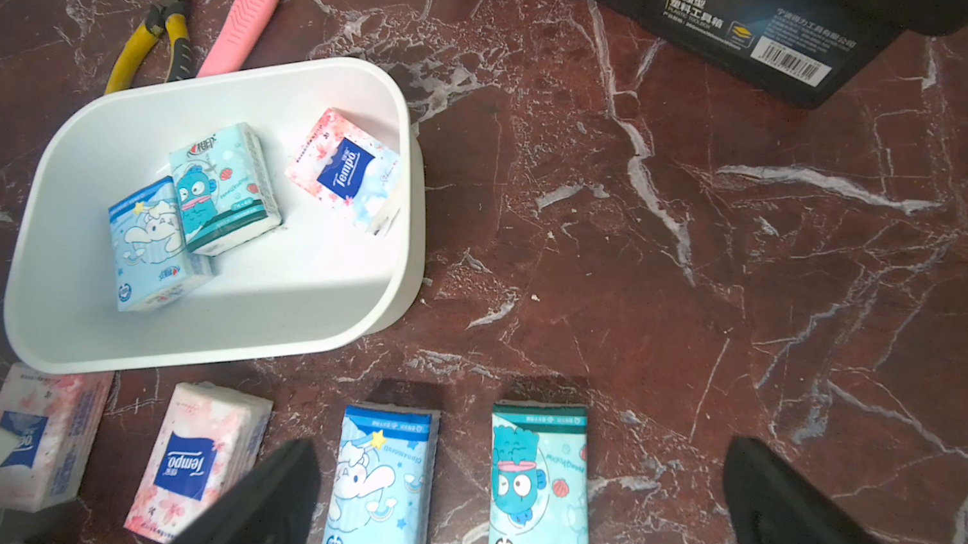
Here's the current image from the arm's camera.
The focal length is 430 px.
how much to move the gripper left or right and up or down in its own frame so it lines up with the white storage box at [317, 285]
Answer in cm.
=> Left 14.0 centimeters / down 8.6 centimeters
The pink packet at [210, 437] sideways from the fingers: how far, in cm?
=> Left 18.2 centimeters
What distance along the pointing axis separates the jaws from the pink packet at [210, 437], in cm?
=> 10.8 centimeters
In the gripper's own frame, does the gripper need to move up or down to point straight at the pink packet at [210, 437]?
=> Down
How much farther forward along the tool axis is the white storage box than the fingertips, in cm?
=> 18.2 centimeters
